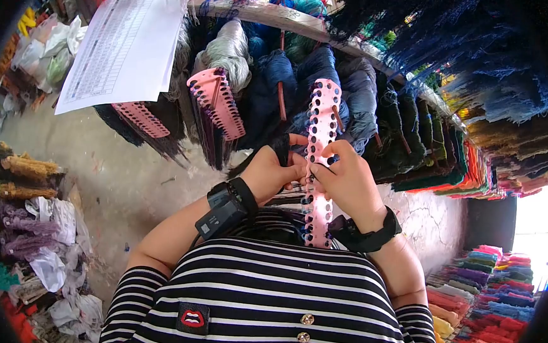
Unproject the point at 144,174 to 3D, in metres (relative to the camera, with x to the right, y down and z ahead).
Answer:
(-0.904, 0.011, 1.145)

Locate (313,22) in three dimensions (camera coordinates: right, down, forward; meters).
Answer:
(0.082, -0.311, 0.310)

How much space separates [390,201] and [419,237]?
847 millimetres

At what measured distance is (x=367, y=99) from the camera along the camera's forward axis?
1.162ft

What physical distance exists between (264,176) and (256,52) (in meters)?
0.317

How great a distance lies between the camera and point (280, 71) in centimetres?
29.4

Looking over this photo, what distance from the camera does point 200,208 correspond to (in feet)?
0.886

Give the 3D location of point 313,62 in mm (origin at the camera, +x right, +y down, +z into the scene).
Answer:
(83, -231, 360)

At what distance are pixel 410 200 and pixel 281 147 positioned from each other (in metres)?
2.325

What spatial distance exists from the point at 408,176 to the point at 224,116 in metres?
0.776

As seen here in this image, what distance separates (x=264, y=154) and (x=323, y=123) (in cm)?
11.2

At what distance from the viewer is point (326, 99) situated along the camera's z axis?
1.005 ft

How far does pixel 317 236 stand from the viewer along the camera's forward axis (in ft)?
0.990

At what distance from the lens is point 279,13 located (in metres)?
0.285

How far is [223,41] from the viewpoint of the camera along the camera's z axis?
265mm

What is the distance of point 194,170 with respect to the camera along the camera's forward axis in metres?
1.265

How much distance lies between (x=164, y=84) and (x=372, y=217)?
1.113ft

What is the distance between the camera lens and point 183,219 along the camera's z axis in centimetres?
26.3
